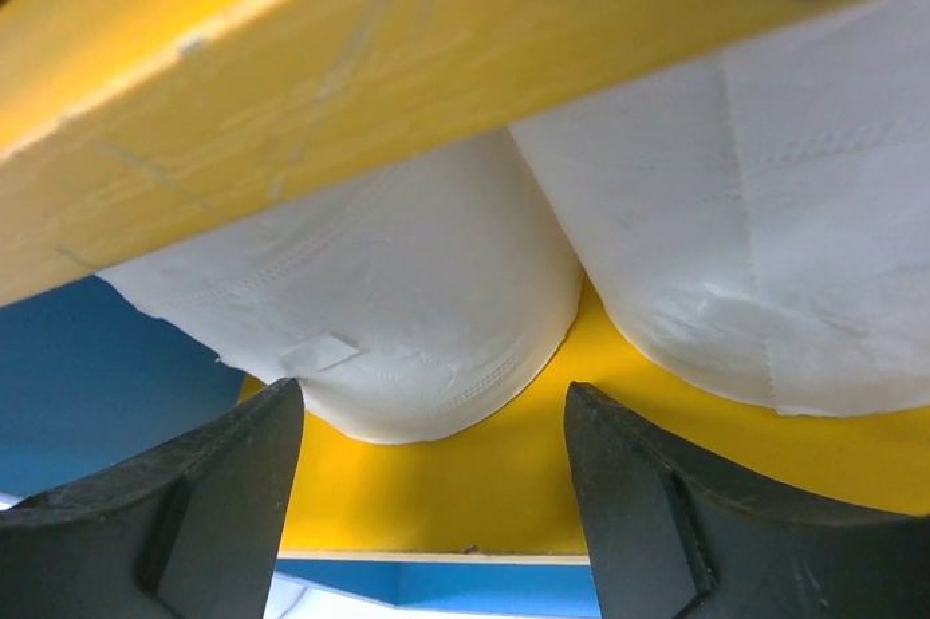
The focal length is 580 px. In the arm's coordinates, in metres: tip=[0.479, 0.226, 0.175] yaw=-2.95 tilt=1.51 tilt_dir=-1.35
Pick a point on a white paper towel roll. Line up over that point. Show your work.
White paper towel roll: at (777, 184)
Spot straight below the gripper: (432, 391)
Offset right in the picture ≈ 0.079 m
Offset up in the picture ≈ -0.016 m (as if seen from straight overhead; perspective puts the point's pixel above the landing spot)
Picture right, in the arm's axes = (cos(yaw), sin(yaw)) = (cos(-2.95), sin(-2.95)) = (-0.982, -0.190)
Picture up, in the arm's axes = (-sin(yaw), cos(yaw)) = (0.190, -0.982)
Move = offset right × picture right + offset up × picture up = 0.079 × (-0.982, -0.190) + (-0.016) × (0.190, -0.982) = (-0.081, 0.001) m
Goal = tip + move = (0.479, 0.226) + (-0.081, 0.001) = (0.398, 0.227) m
Distance to move = √((-0.081)² + 0.001²) = 0.081 m
Lined up before the move (within 0.02 m)? 0.081 ≥ 0.02, so no
